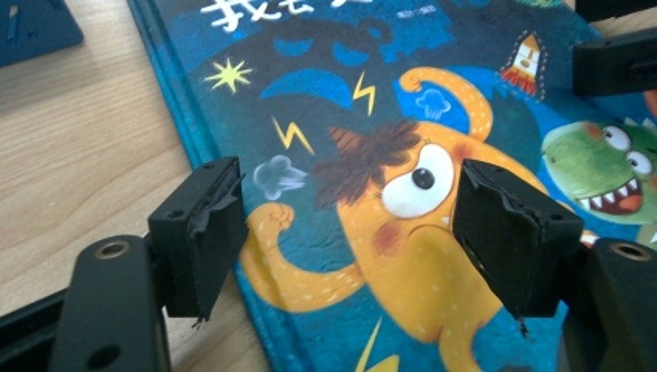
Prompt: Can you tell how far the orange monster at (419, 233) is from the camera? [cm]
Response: 11.3 cm

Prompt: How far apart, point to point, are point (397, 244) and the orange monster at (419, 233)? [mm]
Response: 9 mm

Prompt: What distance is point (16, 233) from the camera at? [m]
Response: 0.100 m

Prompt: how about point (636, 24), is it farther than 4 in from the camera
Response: yes

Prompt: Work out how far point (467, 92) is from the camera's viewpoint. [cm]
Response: 14.6 cm

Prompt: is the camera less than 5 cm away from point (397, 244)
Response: no

